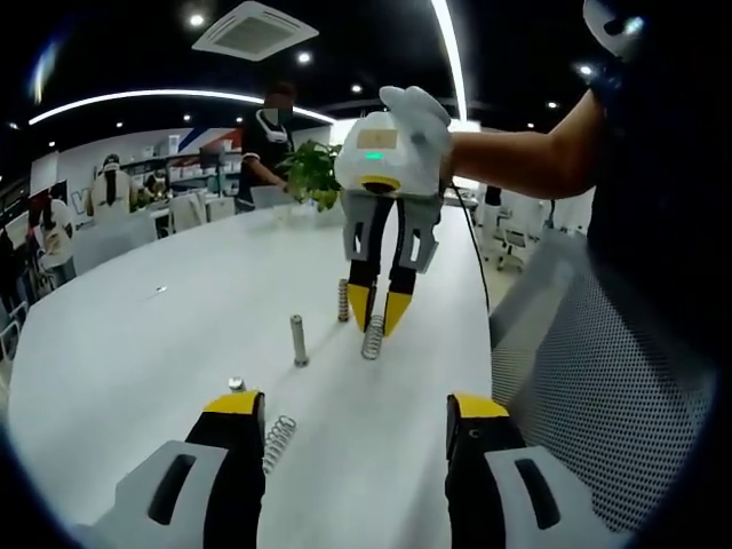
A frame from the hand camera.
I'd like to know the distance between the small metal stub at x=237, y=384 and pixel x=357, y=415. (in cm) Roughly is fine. About 11 cm.
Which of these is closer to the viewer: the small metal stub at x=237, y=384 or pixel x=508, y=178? The small metal stub at x=237, y=384 is nearer the lens.
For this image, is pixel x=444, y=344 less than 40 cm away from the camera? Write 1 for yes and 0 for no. 1
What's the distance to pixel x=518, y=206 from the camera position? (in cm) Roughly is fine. About 341 cm.
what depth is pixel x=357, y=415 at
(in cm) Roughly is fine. Estimated at 19 cm.
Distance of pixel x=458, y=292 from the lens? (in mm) Looks like 416 mm.
